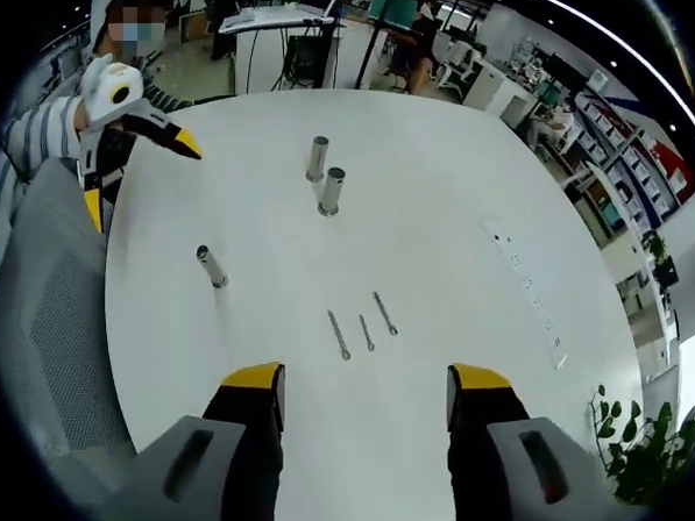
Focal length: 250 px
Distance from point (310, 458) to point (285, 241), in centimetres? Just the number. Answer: 23.2
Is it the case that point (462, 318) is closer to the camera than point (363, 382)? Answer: No
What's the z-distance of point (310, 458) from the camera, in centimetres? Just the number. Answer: 17.2
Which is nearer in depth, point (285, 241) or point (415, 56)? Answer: point (285, 241)
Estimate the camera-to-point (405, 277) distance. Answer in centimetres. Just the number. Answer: 28.6
